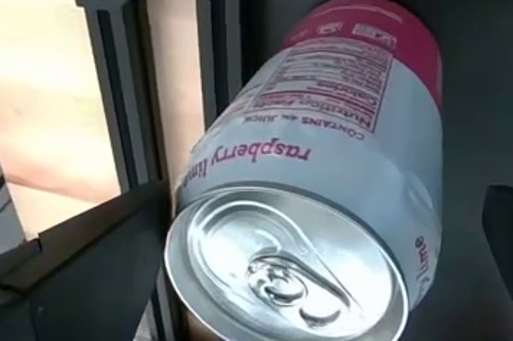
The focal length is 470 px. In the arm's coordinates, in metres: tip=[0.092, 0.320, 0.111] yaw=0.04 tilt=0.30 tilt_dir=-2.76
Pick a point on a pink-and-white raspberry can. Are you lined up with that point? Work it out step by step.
Pink-and-white raspberry can: pixel (317, 187)
Where the gripper would land: (330, 207)
Offset right in the image ≈ 0.001 m
Offset up in the image ≈ 0.017 m
Image right, in the arm's axes = (cos(yaw), sin(yaw)) = (cos(0.04), sin(0.04)) = (0.999, 0.040)
Image up, in the arm's axes = (-sin(yaw), cos(yaw)) = (-0.040, 0.999)
Move = offset right × image right + offset up × image up = 0.001 × (0.999, 0.040) + 0.017 × (-0.040, 0.999) = (0.000, 0.017) m
New position = tip + move = (0.092, 0.320) + (0.000, 0.017) = (0.092, 0.337) m
Distance to move = √(0.000² + 0.017²) = 0.017 m
Lined up (within 0.02 m)? 0.017 < 0.02, so yes
